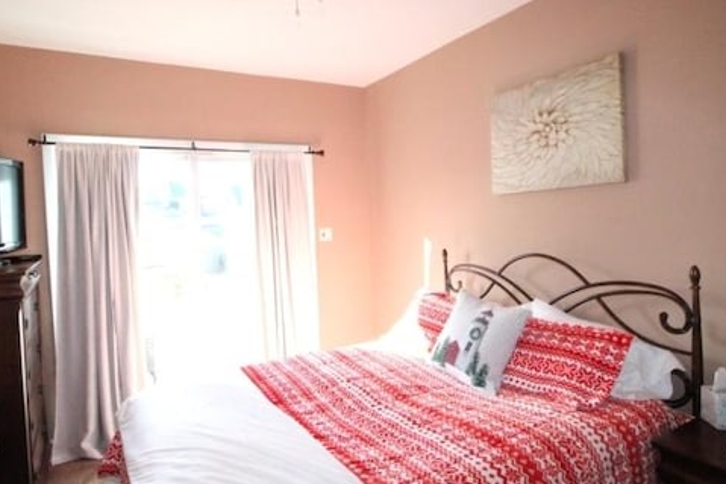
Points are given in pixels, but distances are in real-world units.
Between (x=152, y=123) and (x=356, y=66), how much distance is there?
1.51m

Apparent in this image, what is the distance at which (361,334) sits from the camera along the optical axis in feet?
13.4

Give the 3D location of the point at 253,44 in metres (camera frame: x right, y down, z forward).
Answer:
(-0.69, -1.25, 2.98)

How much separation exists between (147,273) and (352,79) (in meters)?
2.16

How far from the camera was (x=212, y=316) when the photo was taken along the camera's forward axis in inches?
138

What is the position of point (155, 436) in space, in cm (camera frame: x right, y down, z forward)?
(-76, 71, 173)

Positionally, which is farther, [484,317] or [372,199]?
[372,199]

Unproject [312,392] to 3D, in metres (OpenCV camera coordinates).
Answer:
(-0.23, 0.68, 2.16)

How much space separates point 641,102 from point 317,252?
96.4 inches

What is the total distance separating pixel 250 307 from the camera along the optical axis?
142 inches

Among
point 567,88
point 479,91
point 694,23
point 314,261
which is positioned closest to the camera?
point 694,23

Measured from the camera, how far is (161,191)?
330 cm

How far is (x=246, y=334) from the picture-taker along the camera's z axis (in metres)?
3.61

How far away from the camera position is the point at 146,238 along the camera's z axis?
3260mm

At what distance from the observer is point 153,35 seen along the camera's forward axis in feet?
9.04

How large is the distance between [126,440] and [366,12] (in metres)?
2.36

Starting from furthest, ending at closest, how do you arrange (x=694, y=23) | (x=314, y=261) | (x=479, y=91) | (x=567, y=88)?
(x=314, y=261) > (x=479, y=91) > (x=567, y=88) > (x=694, y=23)

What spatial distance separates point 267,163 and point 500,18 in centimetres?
185

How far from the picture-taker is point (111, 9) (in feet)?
7.89

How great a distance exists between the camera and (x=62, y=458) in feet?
9.57

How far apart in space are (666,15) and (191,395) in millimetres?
2600

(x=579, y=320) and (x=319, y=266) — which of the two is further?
(x=319, y=266)

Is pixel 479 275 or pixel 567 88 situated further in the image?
pixel 479 275
